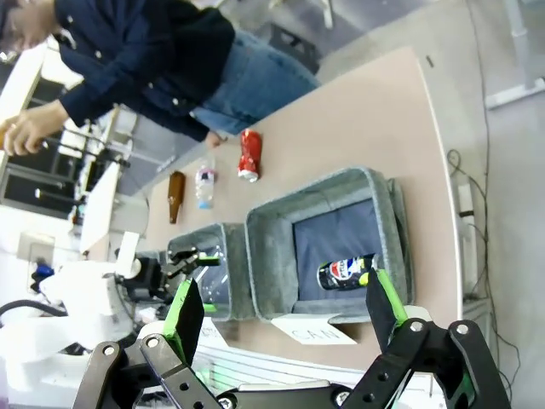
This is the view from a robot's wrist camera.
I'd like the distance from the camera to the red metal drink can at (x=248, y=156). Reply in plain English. It's roughly 76.9 centimetres from the lens.
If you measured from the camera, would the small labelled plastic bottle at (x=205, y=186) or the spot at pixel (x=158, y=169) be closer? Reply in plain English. The small labelled plastic bottle at (x=205, y=186), by the look of it.
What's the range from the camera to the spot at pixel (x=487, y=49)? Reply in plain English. About 115.0 centimetres from the camera.
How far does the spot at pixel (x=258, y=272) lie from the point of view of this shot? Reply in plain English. Approximately 59.9 centimetres.
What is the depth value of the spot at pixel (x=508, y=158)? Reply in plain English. 105.6 centimetres or so.
